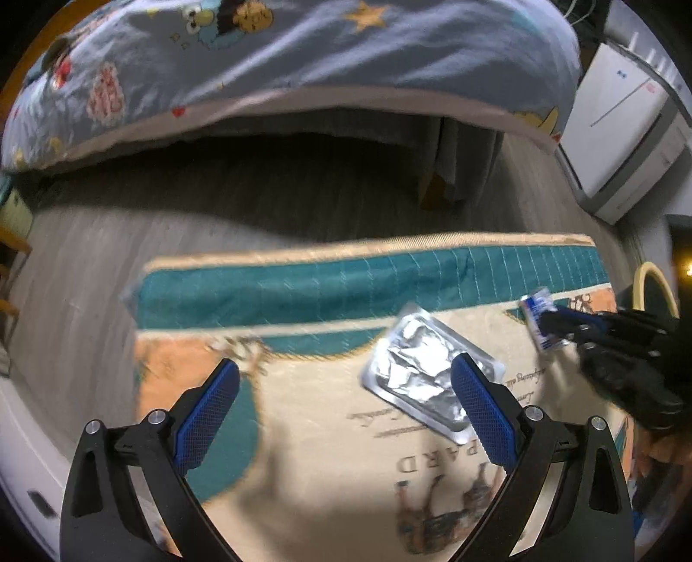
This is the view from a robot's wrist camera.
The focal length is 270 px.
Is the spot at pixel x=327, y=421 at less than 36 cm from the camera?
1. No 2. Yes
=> 2.
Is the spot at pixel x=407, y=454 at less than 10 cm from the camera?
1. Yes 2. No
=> 2.
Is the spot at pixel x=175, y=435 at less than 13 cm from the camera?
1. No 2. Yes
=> 2.
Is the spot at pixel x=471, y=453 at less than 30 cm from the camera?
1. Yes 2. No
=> 1.
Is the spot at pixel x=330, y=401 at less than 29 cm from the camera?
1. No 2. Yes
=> 2.
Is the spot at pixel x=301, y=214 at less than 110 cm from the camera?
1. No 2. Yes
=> 2.
